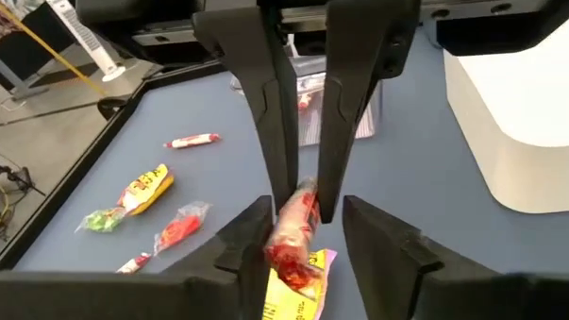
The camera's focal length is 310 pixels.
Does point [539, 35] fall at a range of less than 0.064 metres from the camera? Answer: no
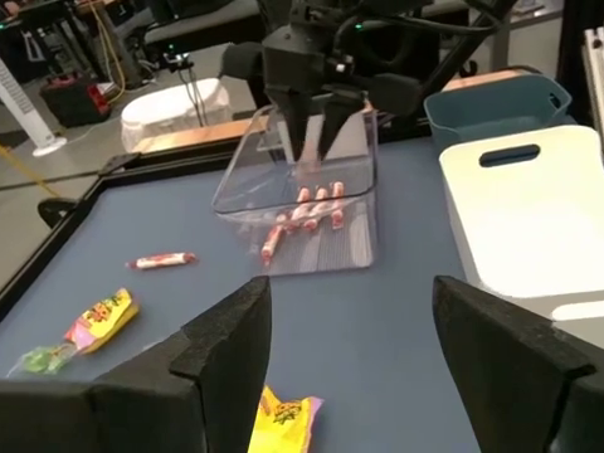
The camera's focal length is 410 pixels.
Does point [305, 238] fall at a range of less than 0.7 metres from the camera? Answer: yes
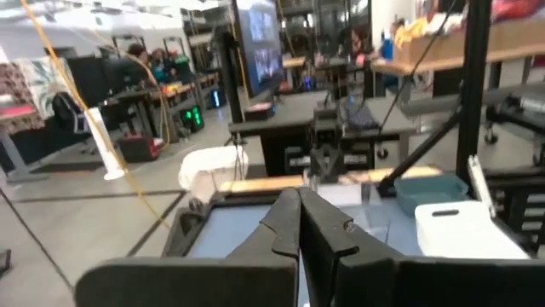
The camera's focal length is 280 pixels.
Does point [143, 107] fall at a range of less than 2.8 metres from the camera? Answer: no
